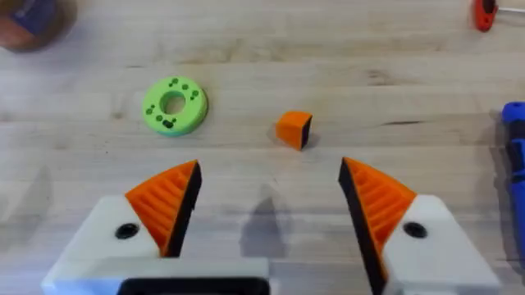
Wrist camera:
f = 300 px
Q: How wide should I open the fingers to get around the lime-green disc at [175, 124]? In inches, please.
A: I'd say 3.6 in.
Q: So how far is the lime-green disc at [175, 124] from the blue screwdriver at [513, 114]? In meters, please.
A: They're about 0.436 m apart.
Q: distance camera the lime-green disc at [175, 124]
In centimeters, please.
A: Depth: 41.0 cm.
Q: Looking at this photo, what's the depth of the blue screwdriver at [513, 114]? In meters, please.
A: Depth: 0.378 m.
